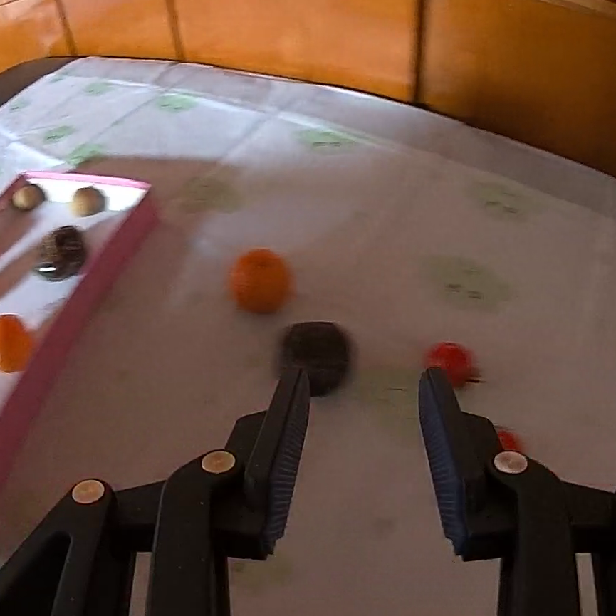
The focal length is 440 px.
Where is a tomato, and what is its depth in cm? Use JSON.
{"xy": [457, 364], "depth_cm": 22.8}
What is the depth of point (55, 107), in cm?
49.2
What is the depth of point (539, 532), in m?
0.057
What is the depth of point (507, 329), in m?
0.265
